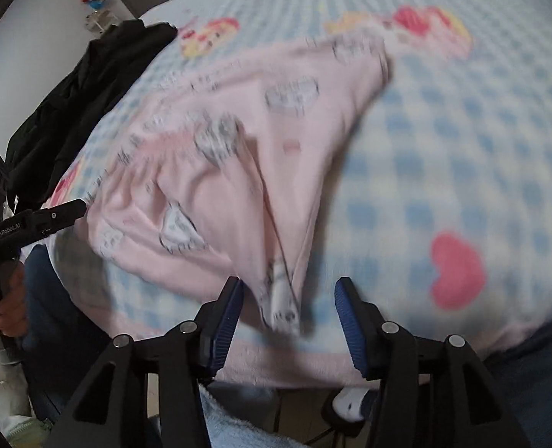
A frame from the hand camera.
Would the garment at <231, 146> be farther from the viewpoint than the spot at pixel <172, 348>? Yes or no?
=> Yes.
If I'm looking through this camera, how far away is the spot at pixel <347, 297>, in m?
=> 0.097 metres.
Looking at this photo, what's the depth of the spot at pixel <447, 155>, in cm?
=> 10.7 centimetres.
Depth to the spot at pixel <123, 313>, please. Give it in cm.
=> 15.9 centimetres.
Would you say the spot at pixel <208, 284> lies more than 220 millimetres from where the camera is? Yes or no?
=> No.
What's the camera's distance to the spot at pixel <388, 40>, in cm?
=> 17.3 centimetres.
